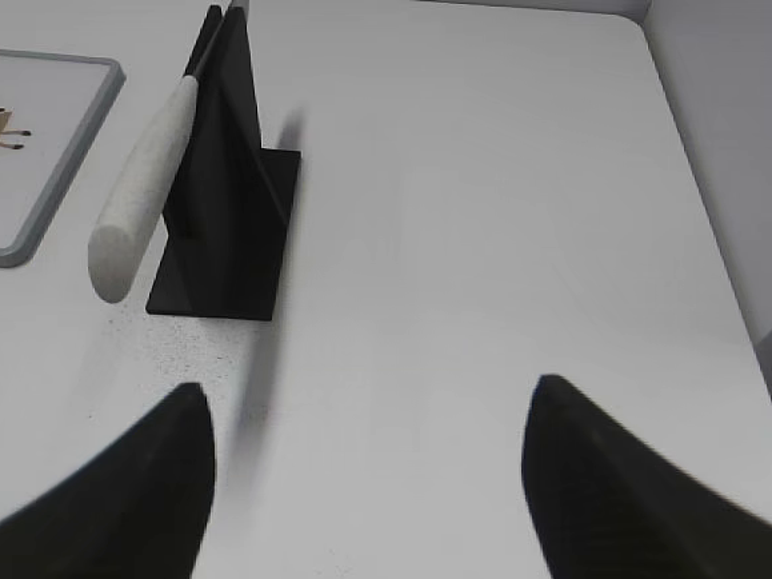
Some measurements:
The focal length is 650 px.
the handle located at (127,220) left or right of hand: Left
